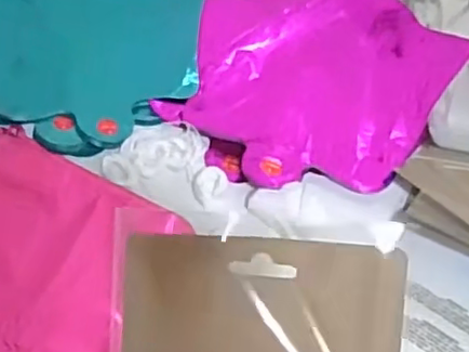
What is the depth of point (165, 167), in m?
0.511
